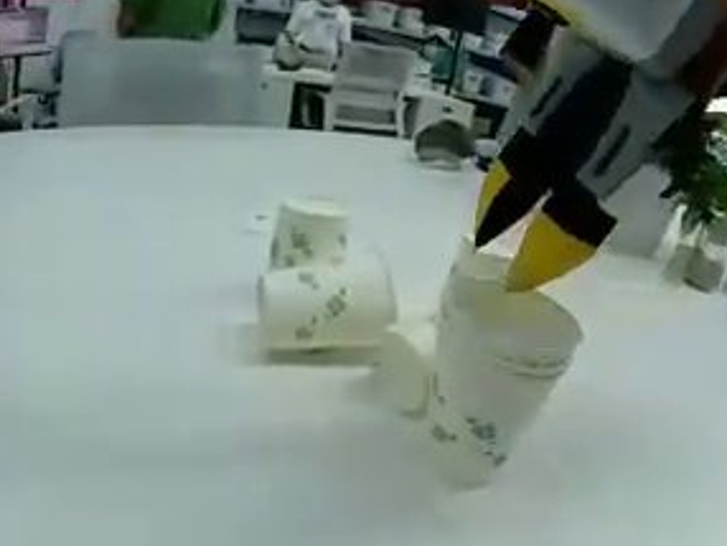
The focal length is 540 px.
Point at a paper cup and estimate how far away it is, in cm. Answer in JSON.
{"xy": [329, 306], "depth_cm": 34.9}
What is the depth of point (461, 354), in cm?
26.1
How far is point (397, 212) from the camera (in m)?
0.709
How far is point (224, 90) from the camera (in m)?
1.027
